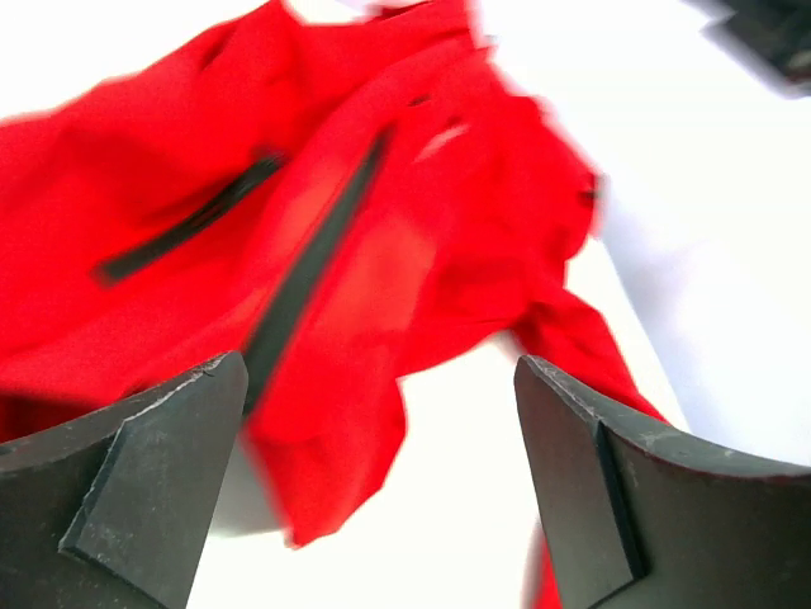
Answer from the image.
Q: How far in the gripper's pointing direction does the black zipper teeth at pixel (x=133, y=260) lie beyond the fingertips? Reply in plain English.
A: Approximately 123 mm.
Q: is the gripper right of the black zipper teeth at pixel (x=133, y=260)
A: yes
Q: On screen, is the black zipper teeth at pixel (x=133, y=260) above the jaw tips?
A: Yes.
